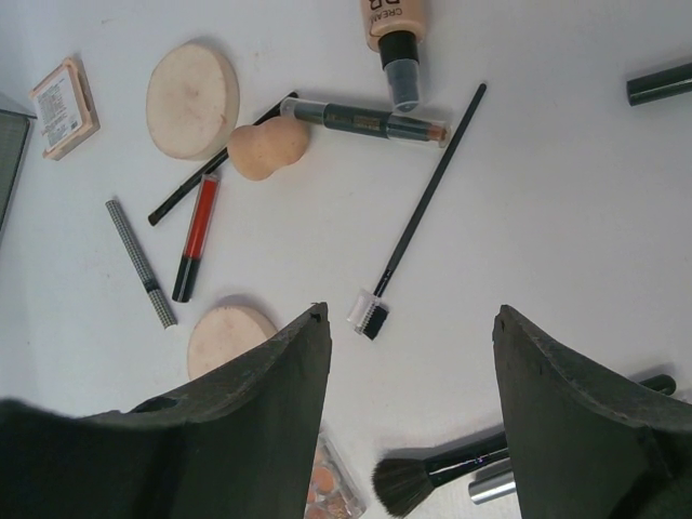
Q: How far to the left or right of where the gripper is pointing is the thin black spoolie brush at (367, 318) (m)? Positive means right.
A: -0.031
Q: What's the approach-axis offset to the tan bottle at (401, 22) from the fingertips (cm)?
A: 19.1
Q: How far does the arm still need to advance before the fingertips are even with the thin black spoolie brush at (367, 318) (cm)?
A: 8.3
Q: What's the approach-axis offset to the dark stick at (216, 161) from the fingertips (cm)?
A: 20.4
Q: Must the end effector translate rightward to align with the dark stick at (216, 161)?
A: no
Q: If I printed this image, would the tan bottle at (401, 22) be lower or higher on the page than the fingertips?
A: higher
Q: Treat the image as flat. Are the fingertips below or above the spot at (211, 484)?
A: above
